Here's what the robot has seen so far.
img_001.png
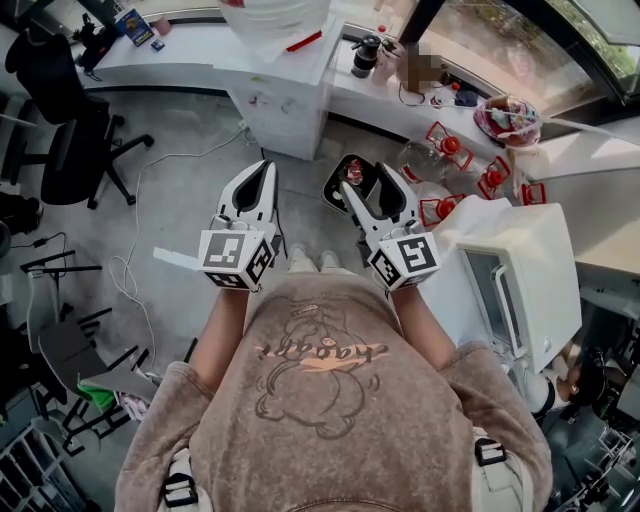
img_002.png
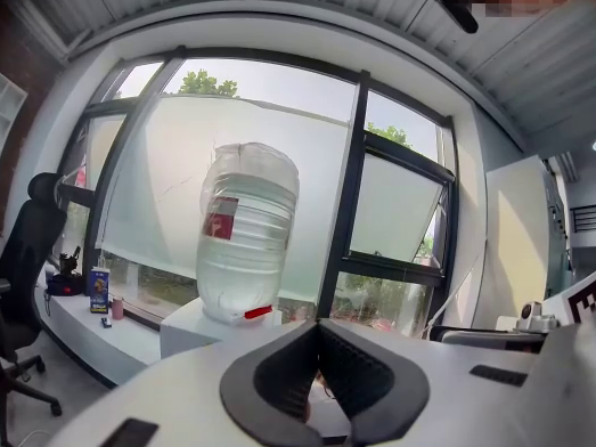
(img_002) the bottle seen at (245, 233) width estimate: 229 mm
